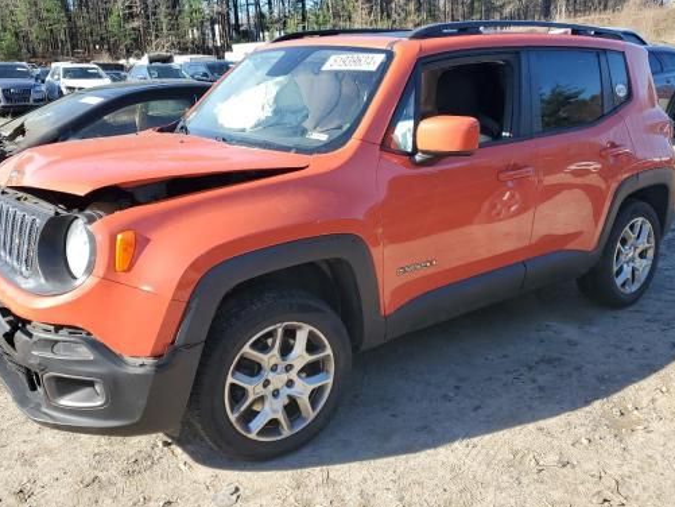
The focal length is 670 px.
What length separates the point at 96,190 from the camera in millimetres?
2619

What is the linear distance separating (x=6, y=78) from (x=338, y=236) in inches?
847

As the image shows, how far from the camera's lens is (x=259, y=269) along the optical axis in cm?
270

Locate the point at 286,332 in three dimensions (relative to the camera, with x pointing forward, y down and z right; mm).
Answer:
(2990, 350, -229)

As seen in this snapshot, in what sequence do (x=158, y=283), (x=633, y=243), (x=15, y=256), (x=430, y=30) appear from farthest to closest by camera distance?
(x=633, y=243), (x=430, y=30), (x=15, y=256), (x=158, y=283)

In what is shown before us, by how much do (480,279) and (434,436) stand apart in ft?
2.93

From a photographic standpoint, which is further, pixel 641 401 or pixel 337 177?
pixel 641 401

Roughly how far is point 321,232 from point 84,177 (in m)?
0.99

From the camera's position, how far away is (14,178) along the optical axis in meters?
3.00

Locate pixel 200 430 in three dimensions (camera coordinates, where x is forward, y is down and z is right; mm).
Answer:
(2898, 763, -593)

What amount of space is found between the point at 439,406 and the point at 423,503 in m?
0.79

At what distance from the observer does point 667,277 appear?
546cm

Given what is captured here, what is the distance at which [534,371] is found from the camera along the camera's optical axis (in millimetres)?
3904

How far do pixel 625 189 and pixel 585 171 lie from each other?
49 centimetres

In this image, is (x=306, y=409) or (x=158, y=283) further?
(x=306, y=409)

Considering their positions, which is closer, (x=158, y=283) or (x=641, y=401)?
(x=158, y=283)

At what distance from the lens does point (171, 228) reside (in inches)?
99.9

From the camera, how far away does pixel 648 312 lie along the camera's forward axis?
15.6ft

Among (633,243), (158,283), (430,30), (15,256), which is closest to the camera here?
(158,283)

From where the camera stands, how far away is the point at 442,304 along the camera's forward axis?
349 centimetres

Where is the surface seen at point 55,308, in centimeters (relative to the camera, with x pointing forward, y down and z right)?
(258, 21, -109)

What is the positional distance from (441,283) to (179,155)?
1.46 metres

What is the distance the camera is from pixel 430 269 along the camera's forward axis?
11.1 feet
